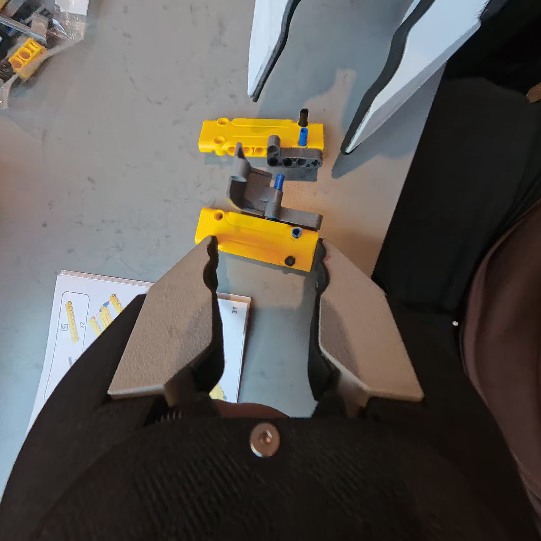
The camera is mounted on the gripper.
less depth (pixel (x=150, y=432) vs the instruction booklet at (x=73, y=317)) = pixel (x=150, y=432)
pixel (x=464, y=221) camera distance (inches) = 10
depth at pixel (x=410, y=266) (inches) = 11
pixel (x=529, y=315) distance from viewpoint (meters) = 0.20
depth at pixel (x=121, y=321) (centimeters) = 8
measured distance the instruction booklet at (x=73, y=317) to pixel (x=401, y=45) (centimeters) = 23
